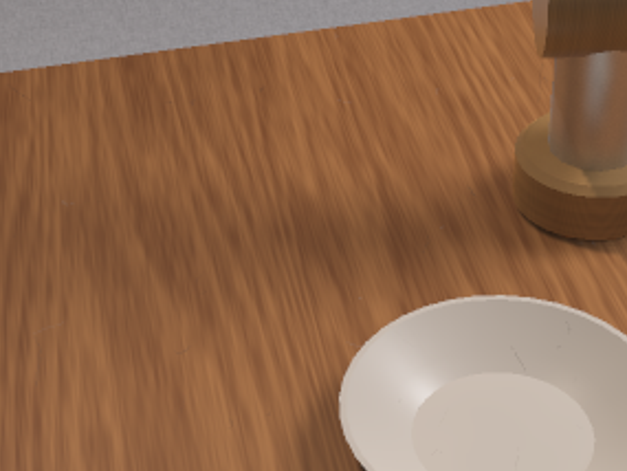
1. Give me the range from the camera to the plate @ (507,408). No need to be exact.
642mm
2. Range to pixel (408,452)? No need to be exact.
620mm
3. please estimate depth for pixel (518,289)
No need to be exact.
713mm
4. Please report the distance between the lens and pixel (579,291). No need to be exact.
710mm
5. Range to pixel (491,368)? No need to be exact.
661mm
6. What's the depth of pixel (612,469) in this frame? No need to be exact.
601mm
